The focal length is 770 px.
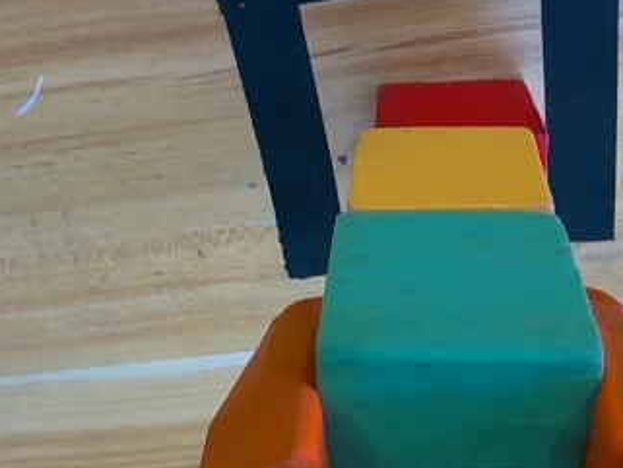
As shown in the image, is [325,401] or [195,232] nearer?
[325,401]

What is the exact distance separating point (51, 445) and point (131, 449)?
0.030m

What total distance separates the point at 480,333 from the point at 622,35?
0.125m

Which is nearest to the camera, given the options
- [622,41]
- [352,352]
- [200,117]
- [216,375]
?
[352,352]

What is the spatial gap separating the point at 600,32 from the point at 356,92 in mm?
67

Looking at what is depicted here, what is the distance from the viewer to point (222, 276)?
0.247m

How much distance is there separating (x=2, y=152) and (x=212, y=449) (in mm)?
159

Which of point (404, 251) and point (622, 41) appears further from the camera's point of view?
point (622, 41)

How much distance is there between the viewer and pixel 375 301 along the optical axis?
114 mm

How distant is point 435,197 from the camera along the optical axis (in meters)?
0.141

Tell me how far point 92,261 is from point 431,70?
0.122 meters

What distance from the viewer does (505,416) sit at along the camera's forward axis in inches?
4.26

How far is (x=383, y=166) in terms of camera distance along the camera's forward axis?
15.2 centimetres

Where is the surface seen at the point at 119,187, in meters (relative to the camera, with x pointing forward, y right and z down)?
(0.235, -0.056, -0.013)

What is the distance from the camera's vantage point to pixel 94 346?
26.6 cm

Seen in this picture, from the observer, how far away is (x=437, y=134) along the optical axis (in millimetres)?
161

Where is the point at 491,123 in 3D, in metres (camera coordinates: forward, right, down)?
(0.181, 0.043, -0.026)

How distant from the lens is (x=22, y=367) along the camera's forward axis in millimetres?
275

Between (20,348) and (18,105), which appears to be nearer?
(18,105)

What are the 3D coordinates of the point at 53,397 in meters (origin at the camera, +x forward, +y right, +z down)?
(0.280, -0.091, 0.058)

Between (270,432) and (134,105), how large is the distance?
141 mm

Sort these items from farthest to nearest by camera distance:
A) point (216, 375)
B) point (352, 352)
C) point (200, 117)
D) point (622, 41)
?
point (216, 375)
point (200, 117)
point (622, 41)
point (352, 352)

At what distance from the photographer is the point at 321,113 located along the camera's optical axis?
0.711 ft
